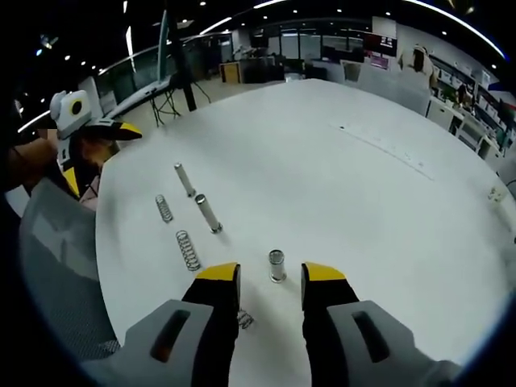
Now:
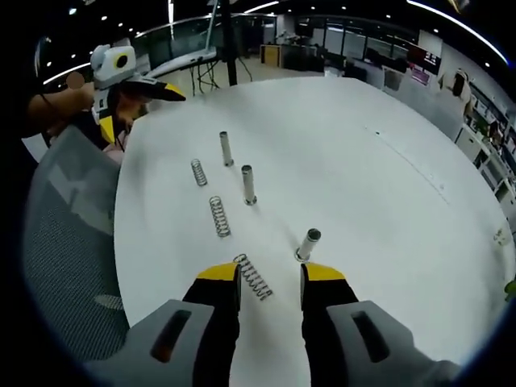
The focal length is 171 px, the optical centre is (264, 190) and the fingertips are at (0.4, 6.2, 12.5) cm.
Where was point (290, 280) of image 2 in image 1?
[270, 304]
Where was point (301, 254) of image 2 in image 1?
[276, 275]
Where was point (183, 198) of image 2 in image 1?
[153, 237]
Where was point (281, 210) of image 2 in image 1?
[248, 233]
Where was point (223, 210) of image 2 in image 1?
[191, 244]
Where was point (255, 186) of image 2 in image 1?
[215, 214]
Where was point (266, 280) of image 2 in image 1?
[244, 309]
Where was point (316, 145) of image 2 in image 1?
[278, 156]
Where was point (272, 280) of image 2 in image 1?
[250, 309]
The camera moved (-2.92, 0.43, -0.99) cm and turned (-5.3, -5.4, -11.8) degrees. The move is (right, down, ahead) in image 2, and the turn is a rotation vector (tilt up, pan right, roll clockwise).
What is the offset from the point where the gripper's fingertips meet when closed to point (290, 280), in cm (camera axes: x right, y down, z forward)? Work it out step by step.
Match in image 1: (270, 304)
Lens distortion: too large to triangulate
Depth by eye ≈ 15.6 cm
Right of the camera ≈ 2.6 cm
Down from the camera ≈ 9.2 cm
From the fingertips = (right, down, depth) − fingertips = (2.6, 9.2, 15.6) − (0.4, 6.2, 12.5) = (2.2, 3.0, 3.1) cm
Is that point where the fingertips would close? no
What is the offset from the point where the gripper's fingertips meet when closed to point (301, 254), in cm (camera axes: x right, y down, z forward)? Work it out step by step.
Match in image 1: (276, 275)
Lens distortion: too large to triangulate
Depth by eye ≈ 16.2 cm
Right of the camera ≈ 3.8 cm
Down from the camera ≈ 6.5 cm
From the fingertips = (right, down, depth) − fingertips = (3.8, 6.5, 16.2) − (0.4, 6.2, 12.5) = (3.4, 0.3, 3.7) cm
Is that point where the fingertips would close? no
